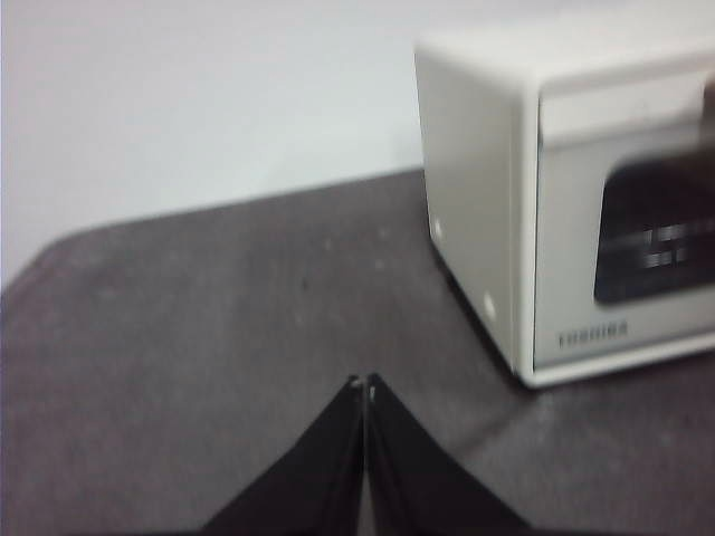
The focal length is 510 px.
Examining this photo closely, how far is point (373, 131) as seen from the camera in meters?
0.695

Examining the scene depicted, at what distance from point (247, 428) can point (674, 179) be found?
0.288 metres

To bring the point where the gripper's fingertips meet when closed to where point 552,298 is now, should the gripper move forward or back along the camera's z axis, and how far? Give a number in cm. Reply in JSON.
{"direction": "forward", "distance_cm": 14.8}

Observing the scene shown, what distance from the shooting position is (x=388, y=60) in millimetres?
652

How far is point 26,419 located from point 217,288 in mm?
191

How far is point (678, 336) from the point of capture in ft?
0.984

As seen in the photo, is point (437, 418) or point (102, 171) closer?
point (437, 418)

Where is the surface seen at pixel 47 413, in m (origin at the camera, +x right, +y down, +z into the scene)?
(-0.238, 0.109, 0.381)

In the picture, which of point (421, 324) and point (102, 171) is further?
point (102, 171)

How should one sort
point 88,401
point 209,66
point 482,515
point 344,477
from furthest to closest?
1. point 209,66
2. point 88,401
3. point 344,477
4. point 482,515

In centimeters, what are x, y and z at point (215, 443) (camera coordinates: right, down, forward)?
(-9.8, 11.4, 33.1)

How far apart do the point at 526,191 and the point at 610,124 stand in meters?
0.045

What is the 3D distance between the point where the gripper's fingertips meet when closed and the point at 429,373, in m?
0.243

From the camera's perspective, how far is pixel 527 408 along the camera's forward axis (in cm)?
31.6

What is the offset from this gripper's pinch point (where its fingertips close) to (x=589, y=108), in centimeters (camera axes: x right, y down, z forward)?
(9.6, -9.9, 9.9)

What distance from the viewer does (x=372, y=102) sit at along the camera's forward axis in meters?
0.676

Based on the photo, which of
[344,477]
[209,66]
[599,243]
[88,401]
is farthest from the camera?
[209,66]

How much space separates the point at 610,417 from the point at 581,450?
0.033 m

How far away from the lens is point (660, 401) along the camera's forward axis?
30.7 cm

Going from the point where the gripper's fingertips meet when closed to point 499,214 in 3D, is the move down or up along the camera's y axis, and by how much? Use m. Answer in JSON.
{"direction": "up", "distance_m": 0.058}

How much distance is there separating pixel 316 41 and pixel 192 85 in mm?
164

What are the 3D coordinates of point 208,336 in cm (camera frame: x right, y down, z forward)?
(-13.6, 5.9, 43.9)

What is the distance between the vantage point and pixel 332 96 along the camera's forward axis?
0.665 m

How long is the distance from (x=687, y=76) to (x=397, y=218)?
0.386 meters

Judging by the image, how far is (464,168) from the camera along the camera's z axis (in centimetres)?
32.1

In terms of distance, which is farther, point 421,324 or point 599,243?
point 421,324

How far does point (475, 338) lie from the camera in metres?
0.382
